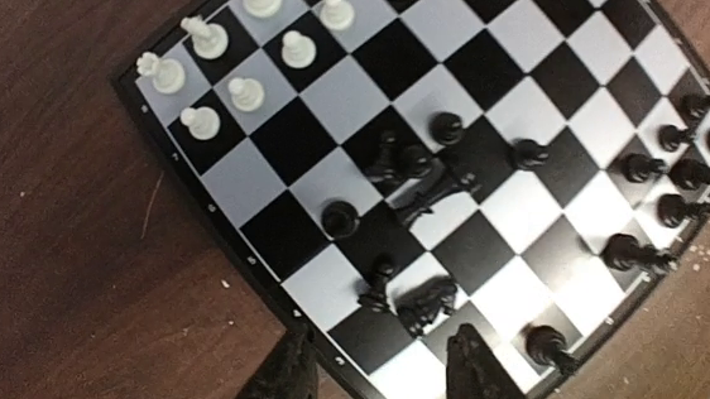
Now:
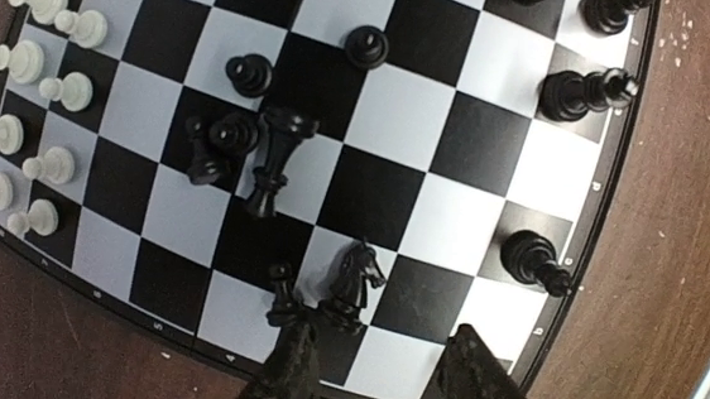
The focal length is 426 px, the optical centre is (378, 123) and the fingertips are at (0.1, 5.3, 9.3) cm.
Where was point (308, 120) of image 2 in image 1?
[475, 181]
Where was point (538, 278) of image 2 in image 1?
[551, 359]
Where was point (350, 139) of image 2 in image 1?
[484, 208]
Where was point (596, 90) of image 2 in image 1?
[650, 257]
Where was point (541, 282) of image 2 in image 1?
[553, 362]
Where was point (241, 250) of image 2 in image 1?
[368, 241]
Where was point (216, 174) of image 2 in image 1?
[386, 180]
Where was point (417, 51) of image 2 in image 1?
[553, 173]
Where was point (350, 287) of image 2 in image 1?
[432, 305]
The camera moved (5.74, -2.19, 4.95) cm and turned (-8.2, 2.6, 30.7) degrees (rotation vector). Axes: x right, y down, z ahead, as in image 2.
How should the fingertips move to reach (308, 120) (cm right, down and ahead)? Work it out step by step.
Match in image 1: (475, 181)
Lens distortion: small
Without the rotation = (475, 181) rotated by (8.2, -2.6, -30.7) degrees = (456, 70)
Disparity in x = 456 − 308 = 148 px
Pixels from centre = 456 − 378 = 78 px
Depth = (focal length × move right − pixels from centre × move ahead) ÷ disparity = (426 × 5.74 − 78 × 4.95) ÷ 148 = (2445.24 − 386.1) ÷ 148 = 2059.14 ÷ 148 = 13.9 cm
Right of the camera = (x − centre x) × depth ÷ focal length = (308 − 378) × 13.9 ÷ 426 = -2.3 cm
Down from the camera = (y − centre y) × depth ÷ focal length = (120 − 123) × 13.9 ÷ 426 = -0.1 cm
Offset = (right, down, depth) − fingertips = (-2.3, -0.1, 13.9) − (0.1, 5.3, 9.3) = (-2.4, -5.4, 4.6) cm
If I closed now, would that point be between the fingertips? no
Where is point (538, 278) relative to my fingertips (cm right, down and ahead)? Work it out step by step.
Match in image 1: (551, 359)
Lens distortion: too large to triangulate
Depth by eye ≈ 12.9 cm
Right of the camera ≈ 5.4 cm
Down from the camera ≈ 5.2 cm
Offset = (right, down, depth) − fingertips = (5.4, 5.2, 12.9) − (0.1, 5.3, 9.3) = (5.3, -0.1, 3.6) cm
If I closed now, would that point be between the fingertips? no
